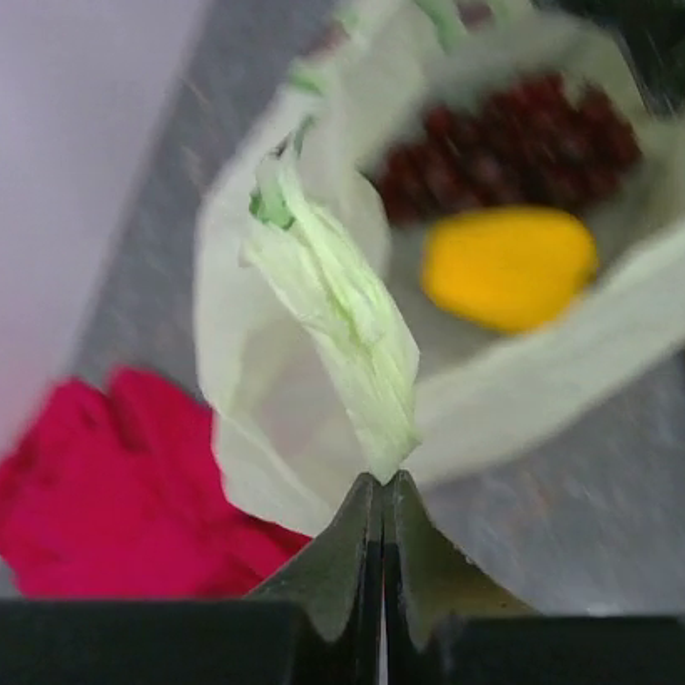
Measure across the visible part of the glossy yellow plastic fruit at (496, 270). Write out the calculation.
True span ≈ 9.3 cm
Edges: (423, 270), (593, 270)
Span in pixels = 593 − 423 = 170 px
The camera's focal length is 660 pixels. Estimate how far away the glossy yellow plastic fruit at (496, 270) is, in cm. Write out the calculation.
Distance from the camera = focal length × true span / span in pixels = 660 × 9.3 / 170 = 36.1 cm
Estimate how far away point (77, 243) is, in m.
0.53
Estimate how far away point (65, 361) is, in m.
0.55
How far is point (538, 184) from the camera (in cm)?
37.9
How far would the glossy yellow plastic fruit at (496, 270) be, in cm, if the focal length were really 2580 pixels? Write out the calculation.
Distance from the camera = focal length × true span / span in pixels = 2580 × 9.3 / 170 = 141.1 cm
